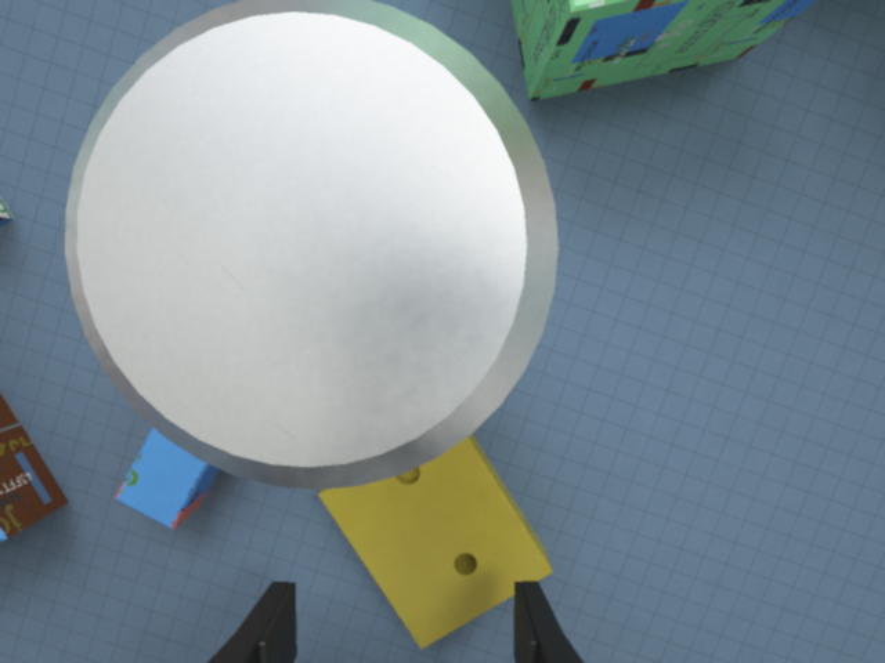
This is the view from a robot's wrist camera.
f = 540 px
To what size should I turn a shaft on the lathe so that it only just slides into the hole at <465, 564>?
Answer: About 0.8 centimetres.
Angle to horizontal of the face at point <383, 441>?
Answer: About 0°.
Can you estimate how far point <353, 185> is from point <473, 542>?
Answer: About 15.3 centimetres.
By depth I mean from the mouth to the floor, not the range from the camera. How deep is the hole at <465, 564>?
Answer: About 0.8 centimetres.
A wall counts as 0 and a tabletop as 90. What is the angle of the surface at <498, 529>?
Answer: About 90°.
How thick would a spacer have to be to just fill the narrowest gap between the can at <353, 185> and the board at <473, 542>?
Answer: About 2.2 centimetres.
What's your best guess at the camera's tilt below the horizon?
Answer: About 85°.
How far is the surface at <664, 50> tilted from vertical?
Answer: About 0°.
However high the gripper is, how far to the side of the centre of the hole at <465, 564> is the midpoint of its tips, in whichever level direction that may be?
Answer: About 1.8 centimetres.
